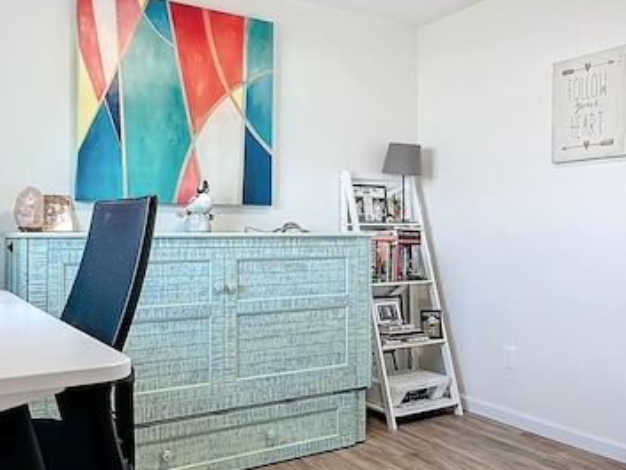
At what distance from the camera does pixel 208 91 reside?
3.27m

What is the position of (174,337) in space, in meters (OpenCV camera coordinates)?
(-0.57, 0.43, 2.65)

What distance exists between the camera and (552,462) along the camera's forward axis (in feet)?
9.56

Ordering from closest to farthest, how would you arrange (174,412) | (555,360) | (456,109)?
(174,412)
(555,360)
(456,109)

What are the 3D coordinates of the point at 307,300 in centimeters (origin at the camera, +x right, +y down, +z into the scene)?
(-2, 31, 300)

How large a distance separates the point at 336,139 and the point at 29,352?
2.81 meters

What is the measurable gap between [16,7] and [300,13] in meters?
1.50

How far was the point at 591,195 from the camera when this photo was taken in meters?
3.08

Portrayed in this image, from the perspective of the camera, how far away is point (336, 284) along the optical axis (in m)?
3.10

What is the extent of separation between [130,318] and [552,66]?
2695 millimetres

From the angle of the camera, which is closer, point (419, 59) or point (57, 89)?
point (57, 89)

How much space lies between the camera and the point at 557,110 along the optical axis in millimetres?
3216

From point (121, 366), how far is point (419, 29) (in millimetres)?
3571

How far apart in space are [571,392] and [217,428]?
1758 millimetres

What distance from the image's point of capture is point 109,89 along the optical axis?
302 centimetres

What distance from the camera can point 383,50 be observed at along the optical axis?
13.0ft

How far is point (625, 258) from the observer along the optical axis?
2.92 meters

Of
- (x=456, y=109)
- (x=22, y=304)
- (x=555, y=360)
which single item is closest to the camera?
(x=22, y=304)

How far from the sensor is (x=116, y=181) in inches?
119

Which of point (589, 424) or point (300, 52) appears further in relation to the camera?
point (300, 52)

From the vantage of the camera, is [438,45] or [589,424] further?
[438,45]

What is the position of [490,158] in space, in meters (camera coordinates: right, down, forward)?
(1.02, -0.44, 3.61)

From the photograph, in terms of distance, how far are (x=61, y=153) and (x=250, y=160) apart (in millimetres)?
945
